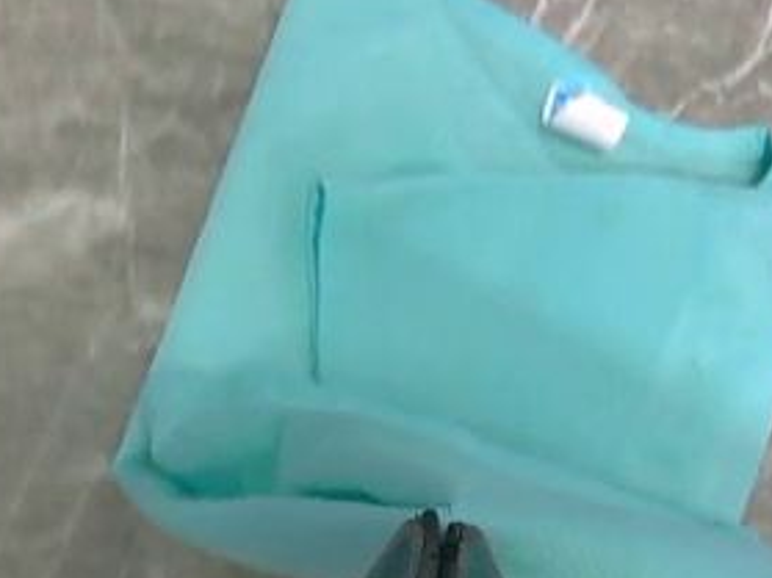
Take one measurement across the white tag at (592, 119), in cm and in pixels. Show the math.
Real size ≈ 2.9 cm
Opposite edges: (546, 97), (621, 134)
Size in the image = sqrt((621 - 546)^2 + (134 - 97)^2) = 84 px
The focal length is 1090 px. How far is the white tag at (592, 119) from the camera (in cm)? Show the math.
Depth = focal length * real size / size in the image = 1090 * 2.9 / 84 = 37.6 cm
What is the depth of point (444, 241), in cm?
33.5
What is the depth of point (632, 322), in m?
0.376
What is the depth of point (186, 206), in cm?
29.0
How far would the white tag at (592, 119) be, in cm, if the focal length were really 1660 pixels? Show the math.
Depth = focal length * real size / size in the image = 1660 * 2.9 / 84 = 57.3 cm
